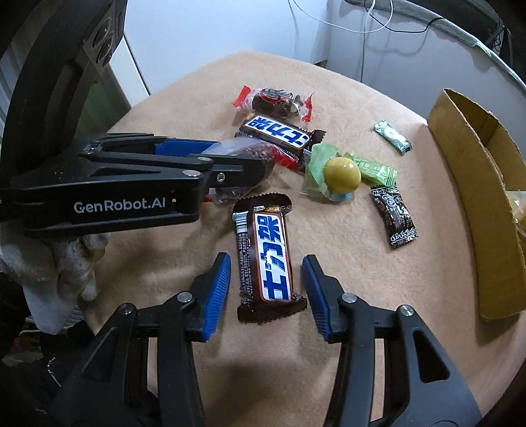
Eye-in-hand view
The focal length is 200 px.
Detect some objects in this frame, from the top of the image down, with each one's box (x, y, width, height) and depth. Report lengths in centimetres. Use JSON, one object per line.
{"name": "brown candy bar", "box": [236, 113, 89, 56], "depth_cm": 15.6}
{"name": "green wrapped candy", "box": [374, 120, 38, 35], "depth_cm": 17.1}
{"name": "green wrapped candy", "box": [304, 143, 49, 59], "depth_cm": 13.8}
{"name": "green wrapped candy", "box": [350, 152, 47, 35], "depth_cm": 14.9}
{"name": "yellow round candy", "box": [323, 157, 38, 37], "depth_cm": 13.5}
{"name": "brown candy bar", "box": [232, 193, 74, 130], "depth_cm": 10.2}

